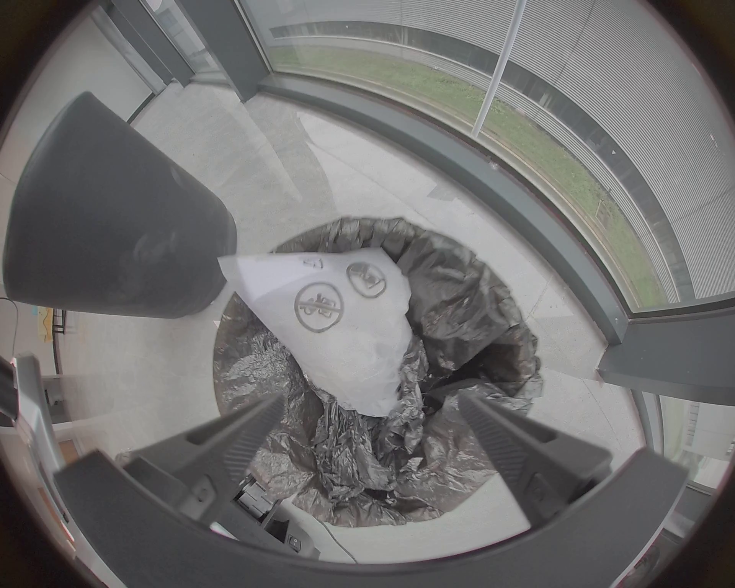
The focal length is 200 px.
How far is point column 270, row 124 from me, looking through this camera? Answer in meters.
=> 0.464 meters
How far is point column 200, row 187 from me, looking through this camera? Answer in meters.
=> 0.244 meters
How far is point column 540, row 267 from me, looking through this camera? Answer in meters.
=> 0.329 meters
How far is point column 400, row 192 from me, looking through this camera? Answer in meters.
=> 0.384 meters
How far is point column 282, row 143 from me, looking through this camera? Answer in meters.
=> 0.443 meters
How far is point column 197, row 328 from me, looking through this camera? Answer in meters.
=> 0.372 meters
